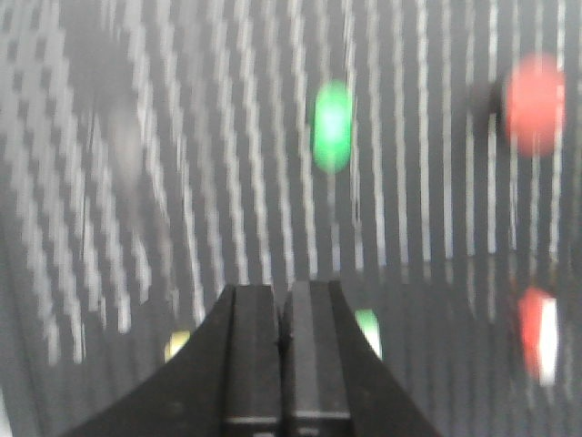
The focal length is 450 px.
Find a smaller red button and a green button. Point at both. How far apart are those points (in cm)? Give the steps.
Smaller red button: at (536, 104), depth ~ 27.4 cm
Green button: at (334, 126), depth ~ 26.5 cm
Difference in the image plane ~ 12.4 cm
Depth difference = 27.4 - 26.5 = 0.9 cm
Straight-line distance = sqrt(difference in the image plane**2 + depth difference**2) = sqrt(12.4**2 + 0.9**2) = 12.4 cm
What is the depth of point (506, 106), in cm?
28.4
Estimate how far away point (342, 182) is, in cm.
29.6
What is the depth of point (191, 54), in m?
0.274
